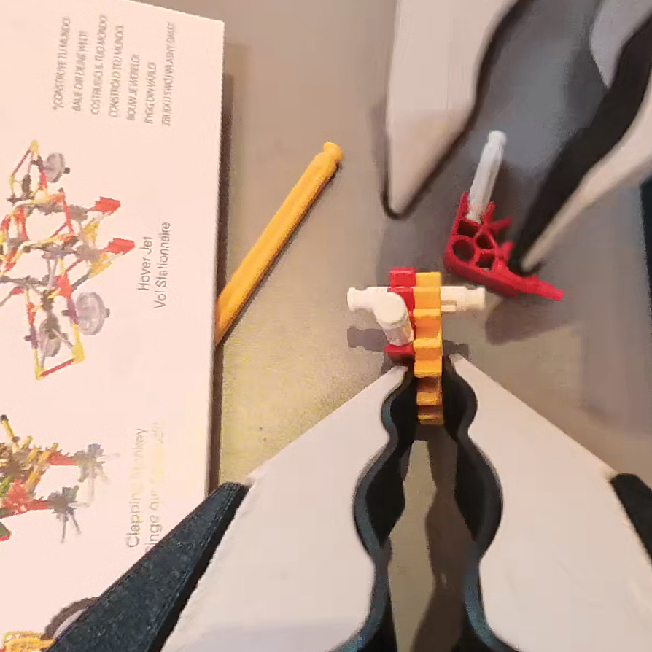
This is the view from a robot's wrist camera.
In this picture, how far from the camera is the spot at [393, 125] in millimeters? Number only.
124
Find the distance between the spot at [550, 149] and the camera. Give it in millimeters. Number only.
187
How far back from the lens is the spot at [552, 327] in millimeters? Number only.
164
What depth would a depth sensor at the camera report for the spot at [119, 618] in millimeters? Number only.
74
